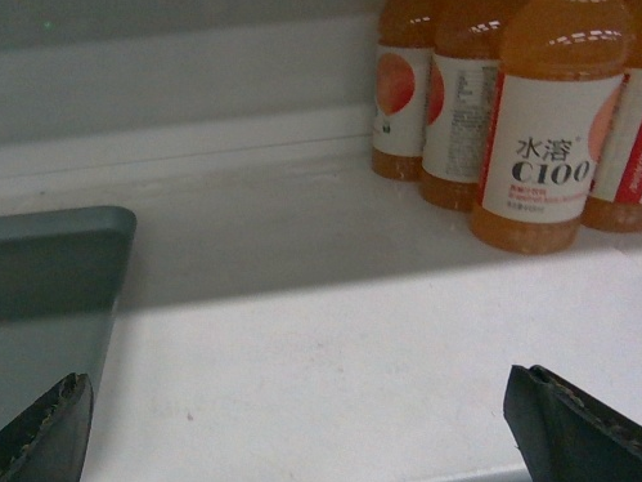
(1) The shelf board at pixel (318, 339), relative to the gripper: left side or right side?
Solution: Right.
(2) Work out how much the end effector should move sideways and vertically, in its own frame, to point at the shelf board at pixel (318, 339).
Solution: It's 25 millimetres to the right and 99 millimetres down in the gripper's frame.
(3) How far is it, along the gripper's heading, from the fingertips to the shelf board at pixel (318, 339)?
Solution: The shelf board at pixel (318, 339): 142 millimetres.
